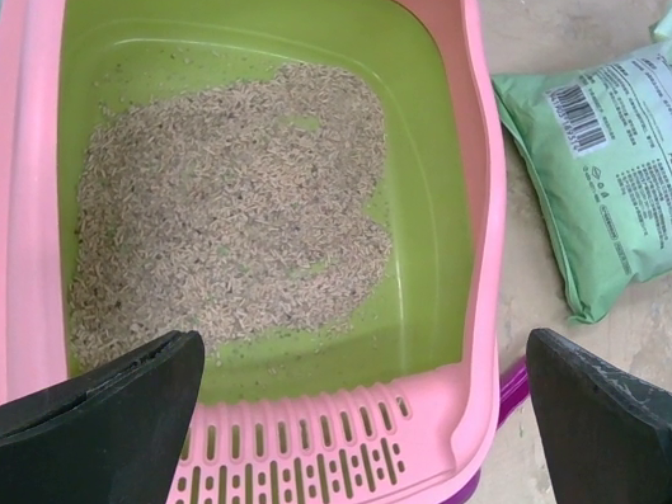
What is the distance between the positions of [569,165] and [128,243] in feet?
1.11

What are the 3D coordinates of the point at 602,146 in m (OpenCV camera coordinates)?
(0.217, -0.086, 0.423)

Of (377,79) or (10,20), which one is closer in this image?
(10,20)

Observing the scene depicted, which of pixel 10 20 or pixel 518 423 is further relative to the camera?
pixel 518 423

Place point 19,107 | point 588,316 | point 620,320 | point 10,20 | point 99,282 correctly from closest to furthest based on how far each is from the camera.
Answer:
point 19,107 → point 10,20 → point 99,282 → point 588,316 → point 620,320

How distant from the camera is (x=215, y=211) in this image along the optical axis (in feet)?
1.27

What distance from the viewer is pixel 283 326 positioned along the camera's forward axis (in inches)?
15.25

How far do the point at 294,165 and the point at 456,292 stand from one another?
15.4cm

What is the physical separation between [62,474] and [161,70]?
0.36 meters

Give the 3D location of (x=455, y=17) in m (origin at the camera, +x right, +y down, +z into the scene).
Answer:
(0.074, -0.146, 0.333)

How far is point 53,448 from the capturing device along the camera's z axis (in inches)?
3.44

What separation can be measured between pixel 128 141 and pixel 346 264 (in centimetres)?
17.2

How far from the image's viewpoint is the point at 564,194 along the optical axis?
44.2cm

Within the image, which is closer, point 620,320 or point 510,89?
point 510,89

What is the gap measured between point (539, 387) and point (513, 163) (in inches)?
16.07

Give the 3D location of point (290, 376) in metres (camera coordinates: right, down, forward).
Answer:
(-0.031, 0.086, 0.382)

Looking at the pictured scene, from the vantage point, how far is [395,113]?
0.45 metres

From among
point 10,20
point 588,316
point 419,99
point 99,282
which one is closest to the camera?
point 10,20

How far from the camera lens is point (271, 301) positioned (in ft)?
1.27

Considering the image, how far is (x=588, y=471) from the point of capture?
0.10 meters

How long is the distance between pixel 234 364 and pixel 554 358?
279mm

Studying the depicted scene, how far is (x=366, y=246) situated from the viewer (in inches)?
16.67

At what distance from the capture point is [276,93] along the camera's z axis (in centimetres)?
43.3
